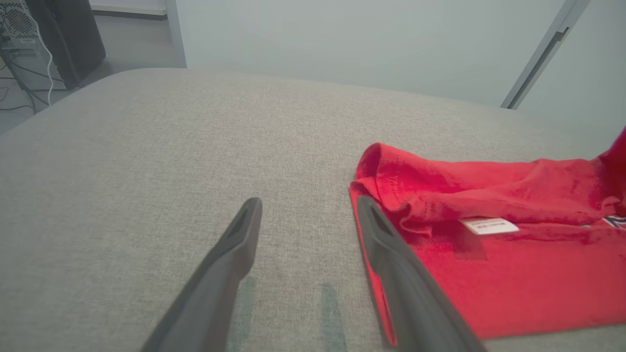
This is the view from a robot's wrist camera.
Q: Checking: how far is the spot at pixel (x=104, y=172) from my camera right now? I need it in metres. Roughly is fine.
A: 0.18m or so.
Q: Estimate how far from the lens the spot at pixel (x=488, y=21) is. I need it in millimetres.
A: I'd say 579mm.
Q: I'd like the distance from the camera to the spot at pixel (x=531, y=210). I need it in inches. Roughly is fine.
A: Approximately 7in.
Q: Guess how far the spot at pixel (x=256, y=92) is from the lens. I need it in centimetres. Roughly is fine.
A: 32cm or so.
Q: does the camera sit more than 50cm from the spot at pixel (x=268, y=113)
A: nope
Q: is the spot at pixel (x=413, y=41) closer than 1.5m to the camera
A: yep
